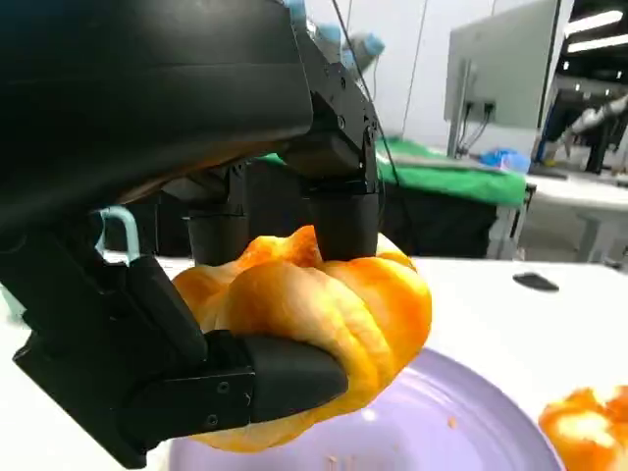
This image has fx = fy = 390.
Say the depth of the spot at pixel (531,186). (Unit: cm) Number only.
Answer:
88.0
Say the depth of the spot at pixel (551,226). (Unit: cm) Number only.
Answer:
254.0
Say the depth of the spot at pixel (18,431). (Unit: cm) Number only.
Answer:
21.3
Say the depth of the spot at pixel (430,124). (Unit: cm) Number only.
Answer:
198.4
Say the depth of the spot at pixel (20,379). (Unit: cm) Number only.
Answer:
25.1
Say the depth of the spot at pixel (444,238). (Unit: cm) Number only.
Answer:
89.0
